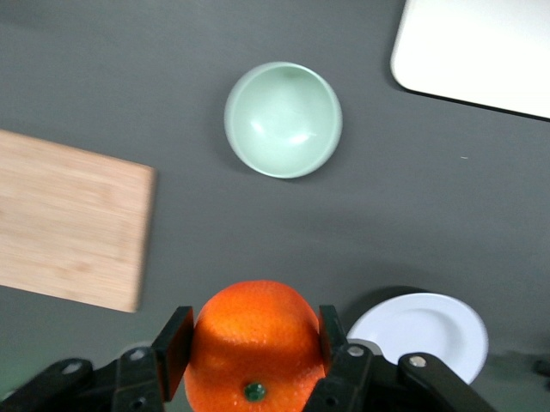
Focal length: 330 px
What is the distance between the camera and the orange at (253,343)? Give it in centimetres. About 13.9 centimetres.
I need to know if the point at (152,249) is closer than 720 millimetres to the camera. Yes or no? Yes.
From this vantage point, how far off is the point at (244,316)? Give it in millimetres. About 147 millimetres.
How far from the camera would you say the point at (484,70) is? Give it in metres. About 0.430 metres.
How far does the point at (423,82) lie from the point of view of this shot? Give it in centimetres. About 43.4 centimetres.
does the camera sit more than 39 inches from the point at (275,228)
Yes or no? No.
